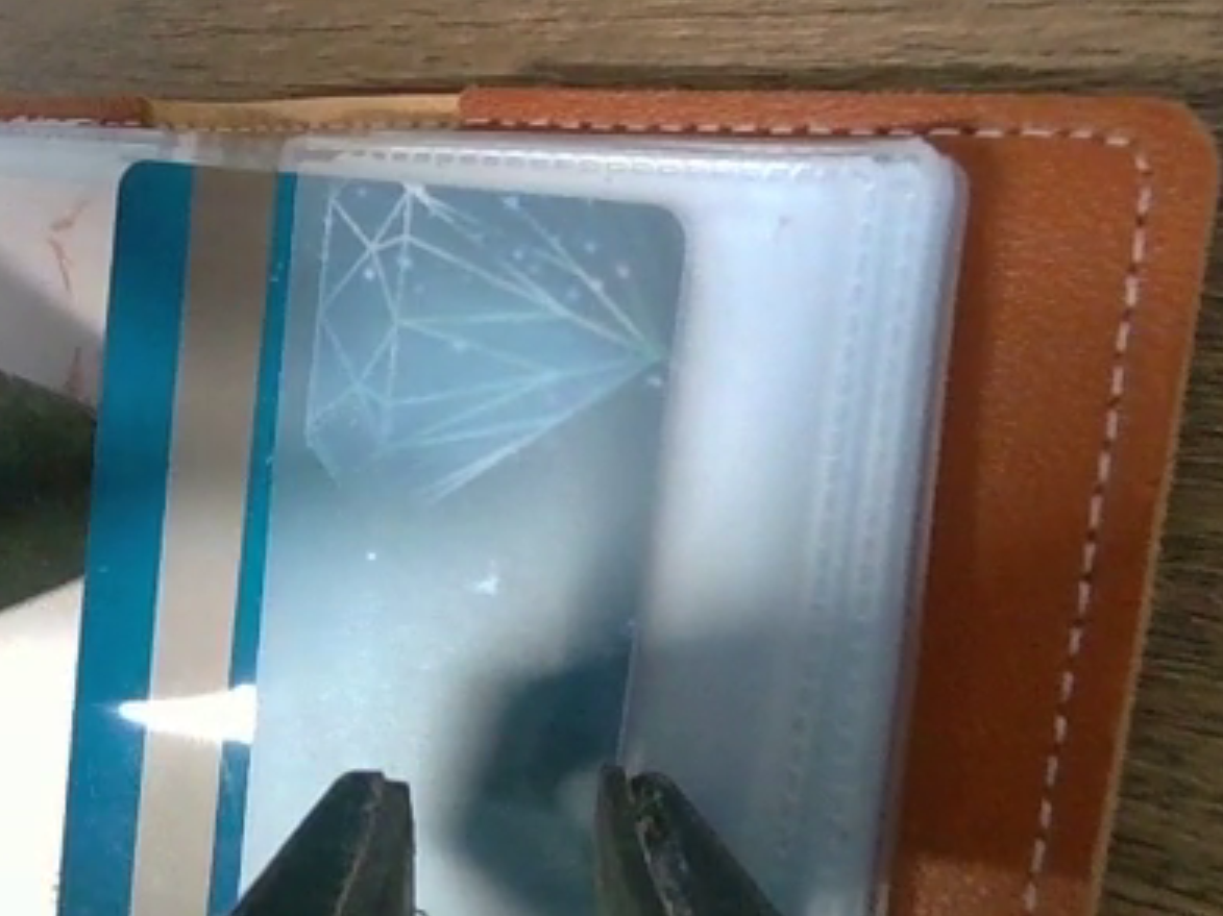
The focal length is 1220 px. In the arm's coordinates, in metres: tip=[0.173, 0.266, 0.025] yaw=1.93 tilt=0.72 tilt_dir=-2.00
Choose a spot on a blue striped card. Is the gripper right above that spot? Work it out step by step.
Blue striped card: pixel (398, 567)
Where the gripper would land: (525, 839)
Error right in the picture ≈ -0.011 m
Error up in the picture ≈ 0.021 m
Picture right, in the arm's axes = (cos(yaw), sin(yaw)) = (cos(1.93), sin(1.93)) = (-0.352, 0.936)
Picture up, in the arm's axes = (-sin(yaw), cos(yaw)) = (-0.936, -0.352)
Move = error right × picture right + error up × picture up = -0.011 × (-0.352, 0.936) + 0.021 × (-0.936, -0.352) = (-0.016, -0.018) m
New position = tip + move = (0.173, 0.266) + (-0.016, -0.018) = (0.157, 0.248) m
Length of the move = √((-0.016)² + (-0.018)²) = 0.024 m
Lined up (within 0.02 m)? 0.024 ≥ 0.02, so no
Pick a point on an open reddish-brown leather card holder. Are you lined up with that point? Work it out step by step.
Open reddish-brown leather card holder: pixel (1071, 567)
Where the gripper would land: (525, 839)
Error right in the picture ≈ 0.040 m
Error up in the picture ≈ 0.024 m
Picture right, in the arm's axes = (cos(yaw), sin(yaw)) = (cos(1.93), sin(1.93)) = (-0.352, 0.936)
Picture up, in the arm's axes = (-sin(yaw), cos(yaw)) = (-0.936, -0.352)
Move = error right × picture right + error up × picture up = 0.040 × (-0.352, 0.936) + 0.024 × (-0.936, -0.352) = (-0.037, 0.029) m
New position = tip + move = (0.173, 0.266) + (-0.037, 0.029) = (0.136, 0.295) m
Length of the move = √((-0.037)² + 0.029²) = 0.047 m
Lined up (within 0.02 m)? 0.047 ≥ 0.02, so no
